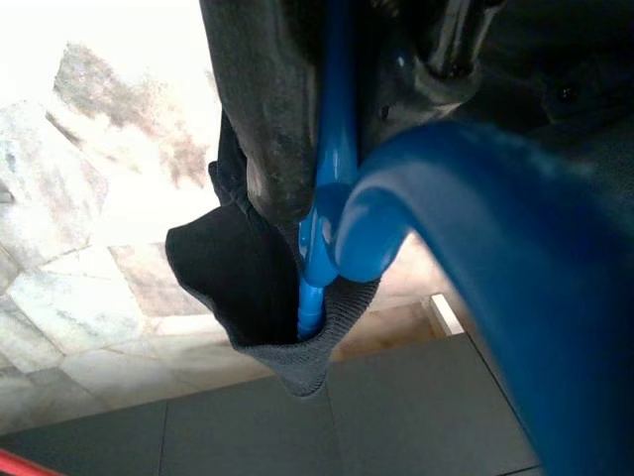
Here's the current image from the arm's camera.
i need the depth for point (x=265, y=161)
About 6.8 centimeters.
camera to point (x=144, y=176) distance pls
82.3 centimeters or so.
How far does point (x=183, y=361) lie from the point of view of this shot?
122.2 centimeters, roughly.
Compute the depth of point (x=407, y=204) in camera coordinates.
Close to 6.3 centimeters.
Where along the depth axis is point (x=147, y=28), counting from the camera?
I'd say 65.6 centimeters.
